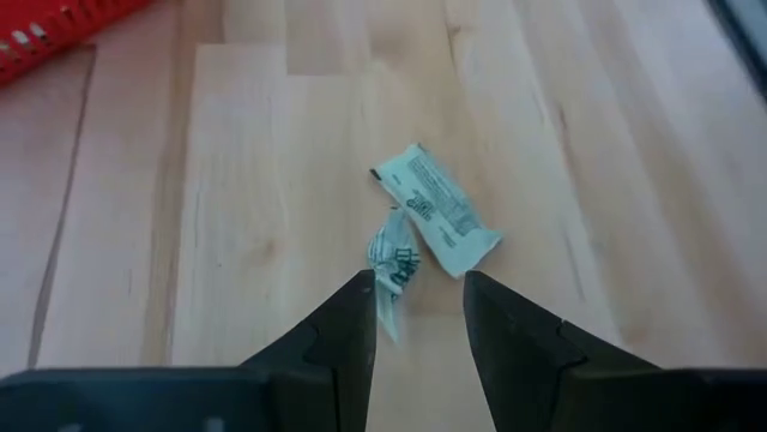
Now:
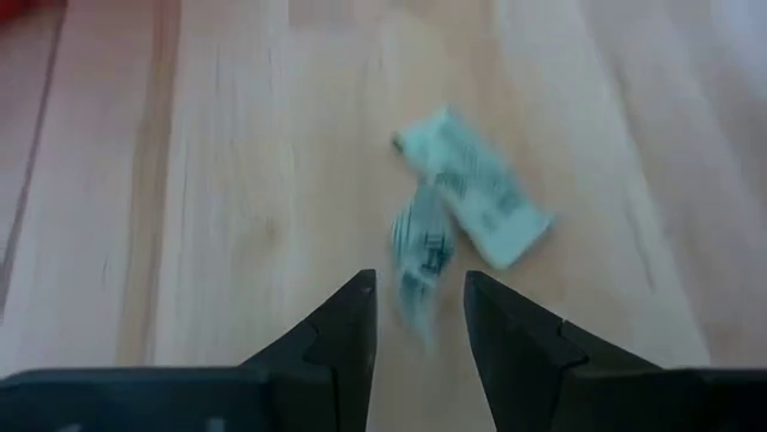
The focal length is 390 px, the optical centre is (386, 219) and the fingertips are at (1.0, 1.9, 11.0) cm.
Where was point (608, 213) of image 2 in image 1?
[547, 232]
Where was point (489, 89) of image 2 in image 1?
[453, 128]
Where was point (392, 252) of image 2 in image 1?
[368, 263]
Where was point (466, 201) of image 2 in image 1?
[432, 221]
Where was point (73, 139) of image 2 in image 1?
[103, 168]
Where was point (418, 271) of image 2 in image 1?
[389, 279]
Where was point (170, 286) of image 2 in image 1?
[185, 295]
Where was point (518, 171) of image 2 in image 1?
[474, 196]
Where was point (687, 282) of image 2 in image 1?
[610, 290]
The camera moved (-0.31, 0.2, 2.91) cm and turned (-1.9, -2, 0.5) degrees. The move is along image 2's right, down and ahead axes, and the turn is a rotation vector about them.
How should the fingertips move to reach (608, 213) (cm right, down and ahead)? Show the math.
Same point in image 1: (547, 232)
Lens distortion: small
Corrected for the turn = (547, 232) rotated by (1.9, 2, -0.5) degrees = (563, 218)
Shift in x = 563 − 608 = -45 px
Pixels from centre = 563 − 386 = 177 px
Depth = (focal length × move right − pixels from centre × move ahead) / shift = (390 × (-0.31) − 177 × 2.91) / (-45) = (-120.9 − 515.07) / (-45) = -635.97 / (-45) = 14.1 cm
Right of the camera = (x − centre x) × depth / focal length = (608 − 386) × 14.1 / 390 = 8.0 cm
Down from the camera = (y − centre y) × depth / focal length = (213 − 219) × 14.1 / 390 = -0.2 cm
Offset = (right, down, depth) − fingertips = (8.0, -0.2, 14.1) − (1.0, 1.9, 11.0) = (7.0, -2.1, 3.1) cm
Between the fingers? no
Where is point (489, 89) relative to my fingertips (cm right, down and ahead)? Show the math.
Same point in image 1: (453, 128)
Lens distortion: small
Corrected for the turn = (453, 128) rotated by (1.9, 2, -0.5) degrees = (467, 113)
Shift in y = 113 − 89 = 24 px
Pixels from centre = 113 − 219 = -106 px
Depth = (focal length × move down − pixels from centre × move ahead) / shift = (390 × 0.2 − (-106) × 2.91) / 24 = (78 − (-308.46)) / 24 = 386.46 / 24 = 16.1 cm
Right of the camera = (x − centre x) × depth / focal length = (489 − 386) × 16.1 / 390 = 4.3 cm
Down from the camera = (y − centre y) × depth / focal length = (89 − 219) × 16.1 / 390 = -5.4 cm
Offset = (right, down, depth) − fingertips = (4.3, -5.4, 16.1) − (1.0, 1.9, 11.0) = (3.3, -7.3, 5.1) cm
Between the fingers? no
